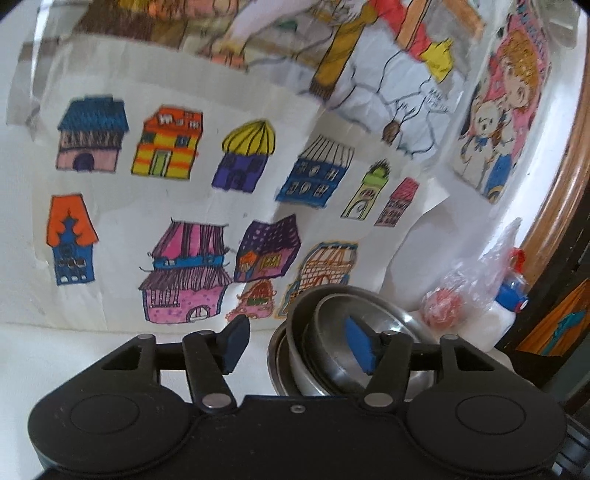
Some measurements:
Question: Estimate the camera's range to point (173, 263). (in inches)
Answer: 8.0

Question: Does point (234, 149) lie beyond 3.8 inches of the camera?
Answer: yep

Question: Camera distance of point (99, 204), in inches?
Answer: 5.9

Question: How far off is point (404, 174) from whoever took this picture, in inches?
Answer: 10.3

